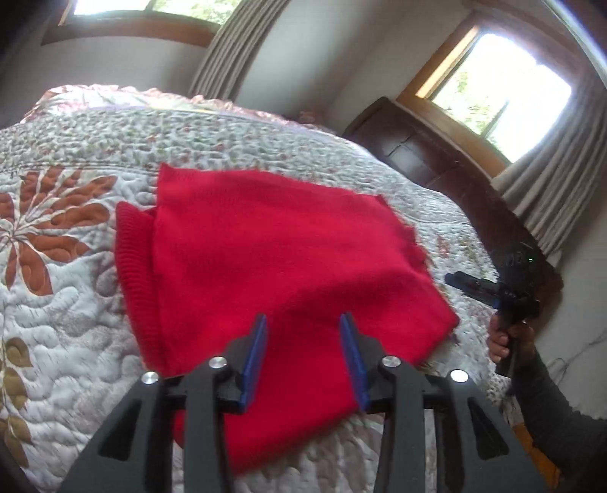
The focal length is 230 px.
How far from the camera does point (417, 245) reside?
0.408 m

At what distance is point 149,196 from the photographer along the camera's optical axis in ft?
0.625

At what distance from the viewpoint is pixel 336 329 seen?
203 mm

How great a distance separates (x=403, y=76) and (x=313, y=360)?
205.8 centimetres

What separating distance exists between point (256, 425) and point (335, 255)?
19.3 cm

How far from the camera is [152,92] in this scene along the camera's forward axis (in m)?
0.735

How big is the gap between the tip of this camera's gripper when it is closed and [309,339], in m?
0.067

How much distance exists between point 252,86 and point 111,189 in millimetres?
1718

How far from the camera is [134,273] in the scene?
131mm

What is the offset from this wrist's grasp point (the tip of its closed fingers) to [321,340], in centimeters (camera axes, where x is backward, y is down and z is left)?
(-6.1, 3.7, -1.5)

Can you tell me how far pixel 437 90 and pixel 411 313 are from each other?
1898 millimetres

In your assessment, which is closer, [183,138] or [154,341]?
[154,341]

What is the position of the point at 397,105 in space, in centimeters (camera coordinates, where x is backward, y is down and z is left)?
(-135.5, -112.8, -68.8)

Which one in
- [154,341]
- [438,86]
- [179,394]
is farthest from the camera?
[438,86]

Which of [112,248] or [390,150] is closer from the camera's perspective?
[112,248]

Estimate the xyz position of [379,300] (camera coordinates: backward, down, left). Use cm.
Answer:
(-25.5, 5.0, -8.7)

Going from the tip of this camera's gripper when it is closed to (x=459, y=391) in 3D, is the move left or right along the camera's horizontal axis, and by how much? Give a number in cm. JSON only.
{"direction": "right", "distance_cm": 5.3}

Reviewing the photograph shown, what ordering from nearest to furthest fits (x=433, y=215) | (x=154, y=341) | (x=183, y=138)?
(x=154, y=341)
(x=183, y=138)
(x=433, y=215)

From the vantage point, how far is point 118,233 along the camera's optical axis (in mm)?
136

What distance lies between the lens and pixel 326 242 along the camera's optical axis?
0.270 m

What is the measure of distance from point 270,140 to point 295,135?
74 mm

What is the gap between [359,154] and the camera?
0.509 meters

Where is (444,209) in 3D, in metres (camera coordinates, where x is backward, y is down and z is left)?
(-0.697, -0.168, -0.493)

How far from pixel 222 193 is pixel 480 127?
175.7cm

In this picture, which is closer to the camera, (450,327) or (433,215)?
(450,327)

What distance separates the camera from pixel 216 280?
173mm

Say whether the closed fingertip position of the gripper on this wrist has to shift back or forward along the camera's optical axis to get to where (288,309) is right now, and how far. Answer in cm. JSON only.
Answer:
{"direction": "forward", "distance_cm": 5.4}
